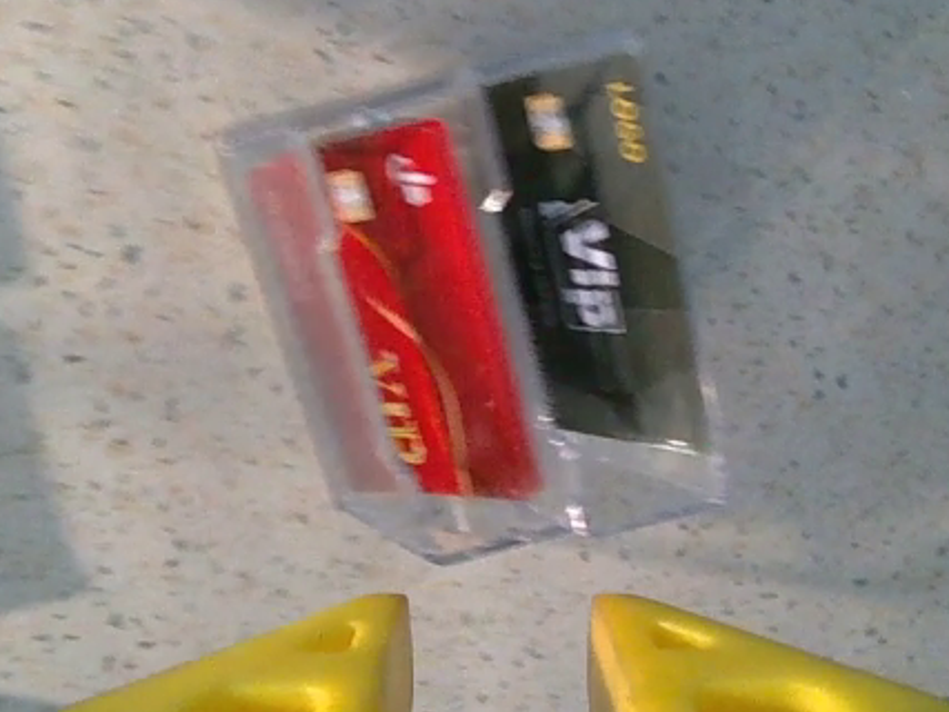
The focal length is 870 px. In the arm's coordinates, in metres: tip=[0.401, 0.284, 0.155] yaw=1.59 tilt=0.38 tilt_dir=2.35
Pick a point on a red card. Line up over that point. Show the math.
Red card: pixel (412, 259)
Going straight down, the gripper lands at: (356, 360)
Offset right in the picture ≈ 0.011 m
Offset up in the picture ≈ 0.027 m
Picture right, in the arm's axes = (cos(yaw), sin(yaw)) = (cos(1.59), sin(1.59)) = (-0.019, 1.000)
Picture up, in the arm's axes = (-sin(yaw), cos(yaw)) = (-1.000, -0.019)
Move = offset right × picture right + offset up × picture up = 0.011 × (-0.019, 1.000) + 0.027 × (-1.000, -0.019) = (-0.027, 0.010) m
Goal = tip + move = (0.401, 0.284) + (-0.027, 0.010) = (0.374, 0.294) m
Distance to move = √((-0.027)² + 0.010²) = 0.029 m
Lined up before moving (within 0.02 m)? 0.029 ≥ 0.02, so no
